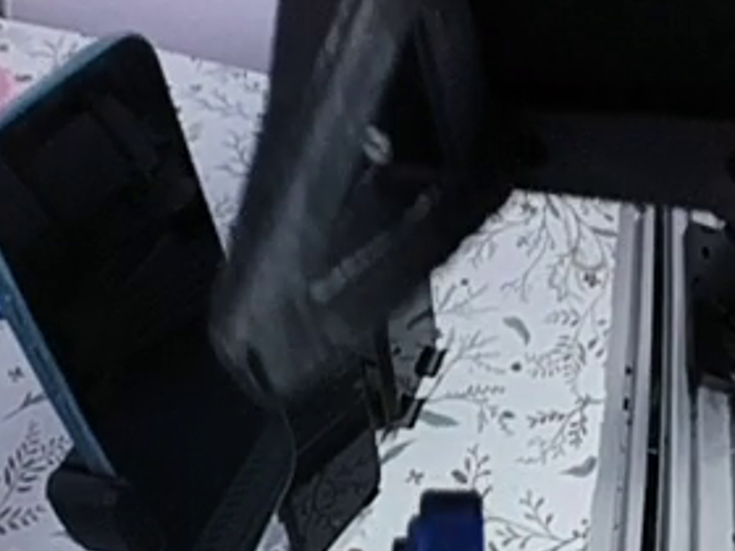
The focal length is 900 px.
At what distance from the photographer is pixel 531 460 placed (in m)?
0.502

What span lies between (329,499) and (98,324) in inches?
9.57

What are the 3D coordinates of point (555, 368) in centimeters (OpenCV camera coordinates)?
(12.1, 6.0, 56.6)

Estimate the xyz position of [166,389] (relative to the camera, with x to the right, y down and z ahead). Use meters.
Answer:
(-0.049, 0.027, 0.212)

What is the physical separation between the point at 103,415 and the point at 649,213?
0.628 meters

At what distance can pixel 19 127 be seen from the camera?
0.166 metres

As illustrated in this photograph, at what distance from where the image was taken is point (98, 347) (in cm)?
18.9

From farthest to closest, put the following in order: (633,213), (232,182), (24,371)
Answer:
(633,213)
(232,182)
(24,371)

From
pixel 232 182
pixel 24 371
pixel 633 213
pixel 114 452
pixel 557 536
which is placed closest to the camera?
pixel 114 452

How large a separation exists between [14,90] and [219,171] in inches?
8.79

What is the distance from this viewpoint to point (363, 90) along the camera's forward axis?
11.1cm

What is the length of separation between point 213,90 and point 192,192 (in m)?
0.588

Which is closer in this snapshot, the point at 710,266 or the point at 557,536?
the point at 557,536

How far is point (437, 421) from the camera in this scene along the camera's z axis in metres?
0.517

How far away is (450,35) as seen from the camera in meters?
0.136

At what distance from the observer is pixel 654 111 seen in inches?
5.67

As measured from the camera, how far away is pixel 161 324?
0.693 ft

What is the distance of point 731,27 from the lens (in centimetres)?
12.9

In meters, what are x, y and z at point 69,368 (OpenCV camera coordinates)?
(-0.062, 0.018, 0.180)

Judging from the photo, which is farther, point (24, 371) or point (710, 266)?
point (710, 266)

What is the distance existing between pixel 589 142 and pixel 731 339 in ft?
1.662

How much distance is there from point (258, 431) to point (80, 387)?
81mm

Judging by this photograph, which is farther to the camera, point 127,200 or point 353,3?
point 127,200
